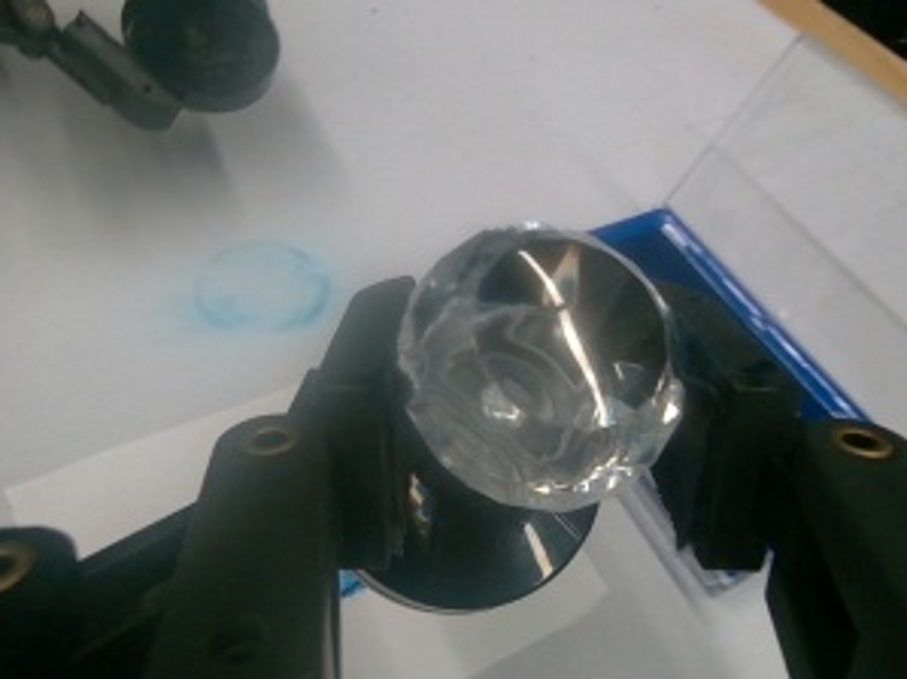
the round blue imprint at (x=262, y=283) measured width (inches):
1.9
